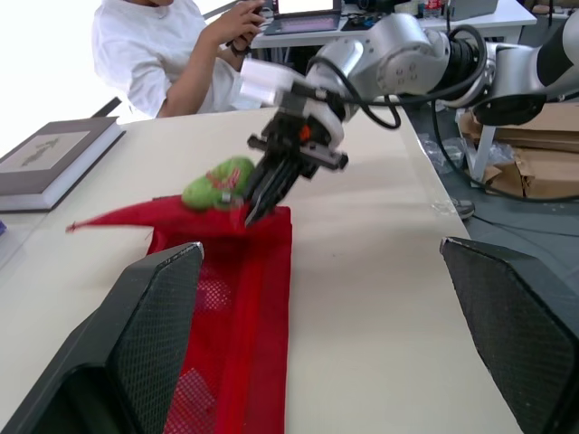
Camera-to-spot at pixel (465, 14) range (inches)? Answer: 48.5 in
What is the distance between the camera and the spot at pixel (413, 193) (inches)? Answer: 18.4 in
So is the spot at pixel (488, 268) further from the camera than 5 in, would you say? Write 1 for yes and 0 for no. Answer: 0
farther from camera: the spot at pixel (39, 210) or the spot at pixel (367, 63)? Answer: The spot at pixel (39, 210)
Measure the spot at pixel (141, 326) to the spot at pixel (465, 14), straight line. (Unit: inches) Answer: 60.1 in
Tell me if the spot at pixel (185, 342) is beyond 8 in from the camera. Write 1 for yes and 0 for no. Answer: 0
What's the spatial distance between the spot at pixel (39, 210) and the spot at pixel (488, 268) (inches)? Answer: 25.3 in
Now find how far the spot at pixel (185, 342) is from the spot at pixel (413, 193). (Unit: inches) Answer: 16.7 in
